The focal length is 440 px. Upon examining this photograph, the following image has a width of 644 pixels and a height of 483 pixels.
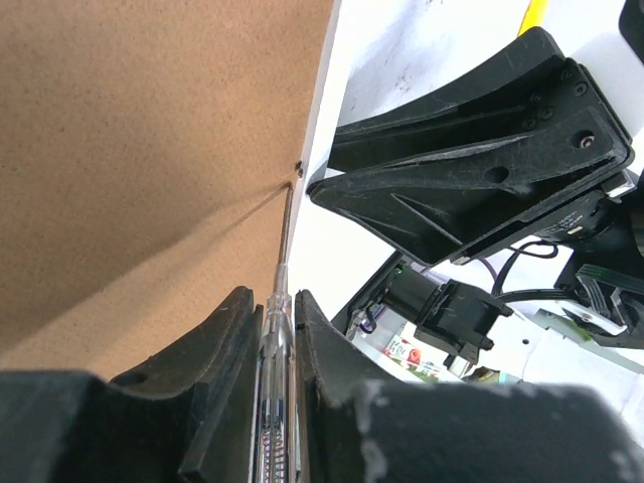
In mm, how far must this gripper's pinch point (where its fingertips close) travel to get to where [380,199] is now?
90

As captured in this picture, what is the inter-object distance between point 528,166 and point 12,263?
0.190 metres

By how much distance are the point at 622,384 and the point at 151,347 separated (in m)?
0.471

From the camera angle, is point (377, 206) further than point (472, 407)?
Yes

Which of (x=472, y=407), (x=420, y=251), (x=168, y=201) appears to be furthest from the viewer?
(x=420, y=251)

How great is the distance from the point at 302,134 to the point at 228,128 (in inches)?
1.88

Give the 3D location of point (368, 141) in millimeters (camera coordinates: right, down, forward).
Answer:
(23, -50, 221)

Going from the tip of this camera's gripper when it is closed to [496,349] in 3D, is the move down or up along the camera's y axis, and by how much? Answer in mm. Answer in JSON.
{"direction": "down", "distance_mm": 105}

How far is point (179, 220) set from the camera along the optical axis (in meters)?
0.152

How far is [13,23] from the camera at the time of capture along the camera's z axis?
8.0 centimetres

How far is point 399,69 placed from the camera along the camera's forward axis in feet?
0.953

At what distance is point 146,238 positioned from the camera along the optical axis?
0.142 metres

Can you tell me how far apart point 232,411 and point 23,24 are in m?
0.087

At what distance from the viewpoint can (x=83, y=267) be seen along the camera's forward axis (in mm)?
125

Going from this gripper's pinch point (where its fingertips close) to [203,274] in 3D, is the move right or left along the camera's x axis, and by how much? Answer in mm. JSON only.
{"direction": "left", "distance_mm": 34}

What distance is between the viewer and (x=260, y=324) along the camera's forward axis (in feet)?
0.419

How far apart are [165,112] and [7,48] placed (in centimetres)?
4.4

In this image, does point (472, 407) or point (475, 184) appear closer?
point (472, 407)

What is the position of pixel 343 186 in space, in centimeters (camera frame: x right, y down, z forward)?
(1.0, -2.6, 20.8)

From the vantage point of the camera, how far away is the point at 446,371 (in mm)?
982

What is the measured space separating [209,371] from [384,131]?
0.170 metres

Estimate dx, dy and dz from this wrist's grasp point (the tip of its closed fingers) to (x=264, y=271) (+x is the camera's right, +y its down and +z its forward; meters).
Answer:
(-0.015, -0.003, 0.082)

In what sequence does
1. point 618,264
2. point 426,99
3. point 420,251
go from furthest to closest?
point 618,264 → point 420,251 → point 426,99

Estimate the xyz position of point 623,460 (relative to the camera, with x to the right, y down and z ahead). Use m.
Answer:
(0.021, 0.015, 0.032)

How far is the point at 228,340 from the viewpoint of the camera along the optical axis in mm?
93

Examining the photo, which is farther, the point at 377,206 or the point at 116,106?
the point at 377,206

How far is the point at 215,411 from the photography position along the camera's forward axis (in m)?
0.067
